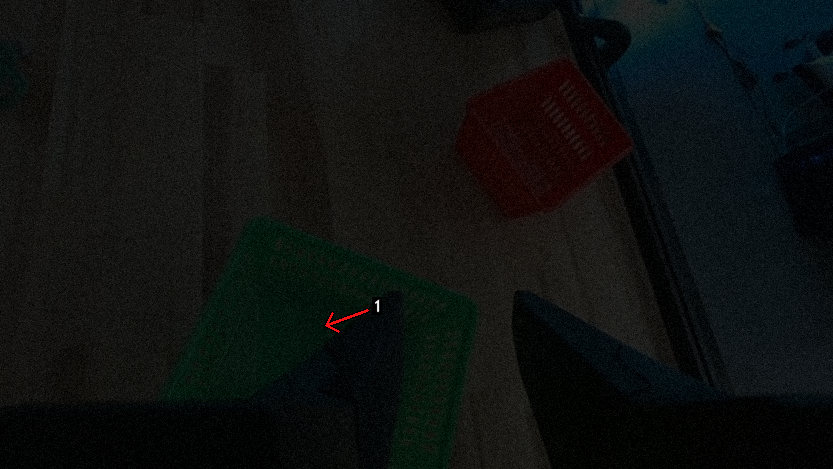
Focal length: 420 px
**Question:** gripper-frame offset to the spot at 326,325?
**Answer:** left: 7.7 centimetres; down: 10.2 centimetres; forward: 15.1 centimetres

